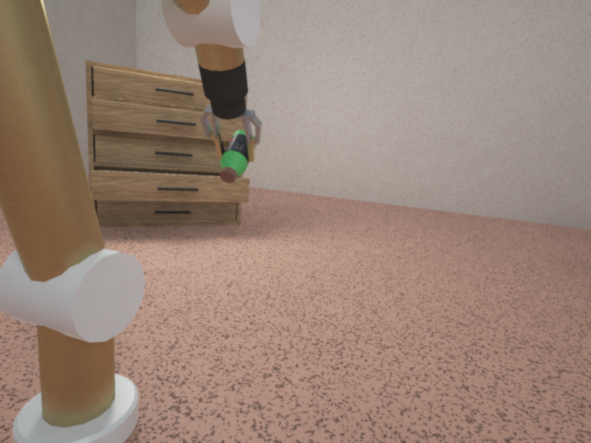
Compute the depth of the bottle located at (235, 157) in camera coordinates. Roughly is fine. 66cm
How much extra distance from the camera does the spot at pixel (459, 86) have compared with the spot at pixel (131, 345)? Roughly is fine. 196cm
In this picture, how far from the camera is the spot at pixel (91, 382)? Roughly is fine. 37cm
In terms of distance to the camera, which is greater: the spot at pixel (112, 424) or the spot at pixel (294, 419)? the spot at pixel (294, 419)
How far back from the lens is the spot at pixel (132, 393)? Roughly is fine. 43cm
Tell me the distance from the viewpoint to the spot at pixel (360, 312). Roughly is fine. 79cm
